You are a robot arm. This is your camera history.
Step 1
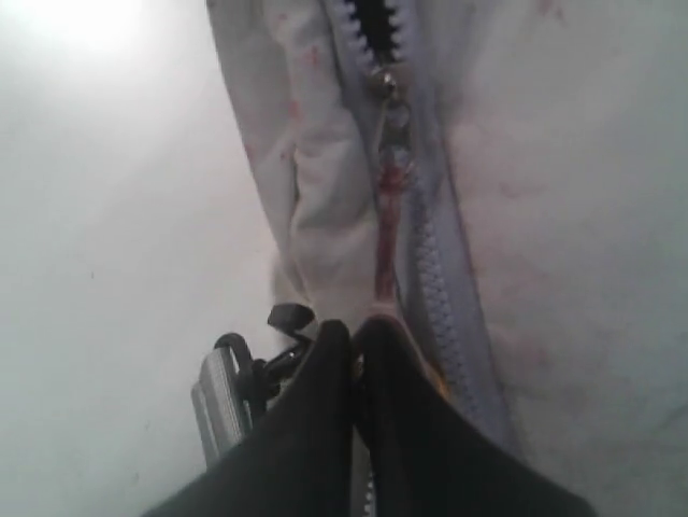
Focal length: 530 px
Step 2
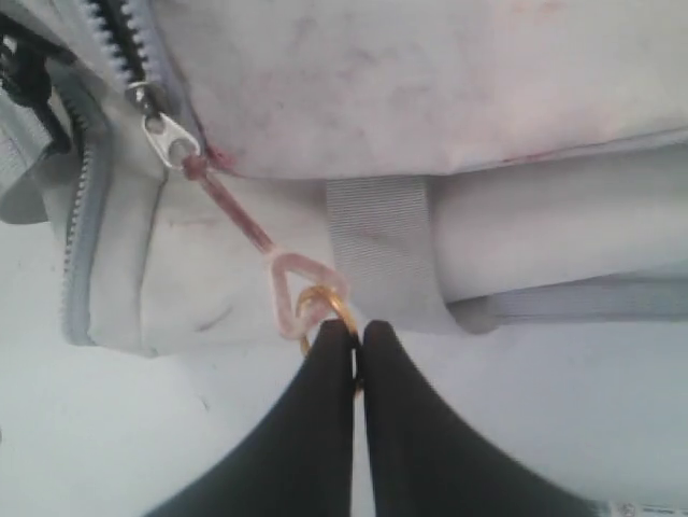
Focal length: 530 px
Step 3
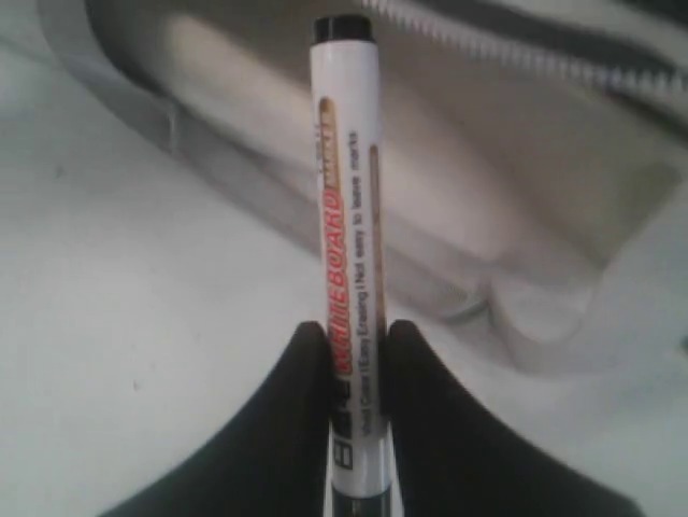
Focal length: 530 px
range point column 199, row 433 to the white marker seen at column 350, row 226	15.4 centimetres.
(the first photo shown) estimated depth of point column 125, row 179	31.1 centimetres.
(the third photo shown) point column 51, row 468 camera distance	20.8 centimetres.
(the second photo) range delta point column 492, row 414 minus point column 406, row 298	5.5 centimetres.
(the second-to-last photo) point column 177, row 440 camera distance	26.1 centimetres.
